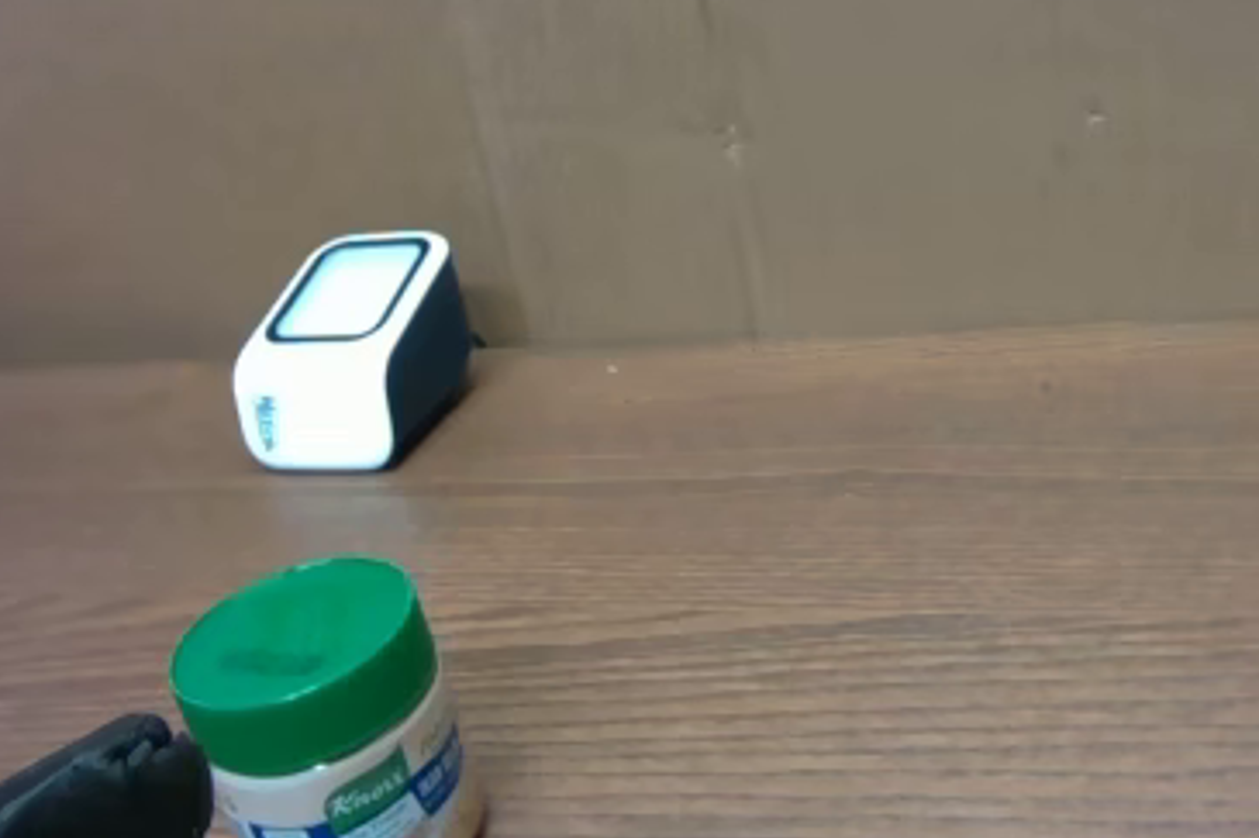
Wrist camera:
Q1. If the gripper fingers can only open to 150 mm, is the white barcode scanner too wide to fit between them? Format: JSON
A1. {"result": false}

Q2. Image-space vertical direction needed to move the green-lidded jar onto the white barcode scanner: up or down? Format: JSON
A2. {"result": "up"}

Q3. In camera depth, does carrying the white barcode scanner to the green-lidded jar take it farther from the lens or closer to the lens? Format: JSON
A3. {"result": "closer"}

